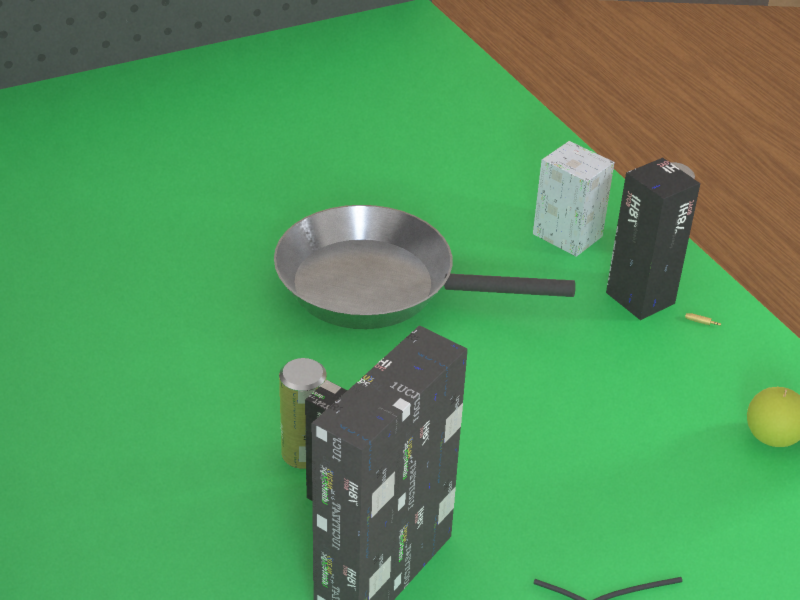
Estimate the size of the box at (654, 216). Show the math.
Actual size ≈ 21.3 cm
Opposite edges: (634, 315), (666, 161)
Apparent size = √((666 − 634)² + (315 − 161)²) = 157 px
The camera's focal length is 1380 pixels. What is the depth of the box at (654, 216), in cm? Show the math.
Depth = focal length × actual size / apparent size = 1380 × 21.3 / 157 = 187.2 cm
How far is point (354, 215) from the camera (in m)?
1.939
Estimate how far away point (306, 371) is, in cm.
154.0
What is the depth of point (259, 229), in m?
1.962
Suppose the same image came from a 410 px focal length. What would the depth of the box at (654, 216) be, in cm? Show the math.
Depth = focal length × actual size / apparent size = 410 × 21.3 / 157 = 55.6 cm
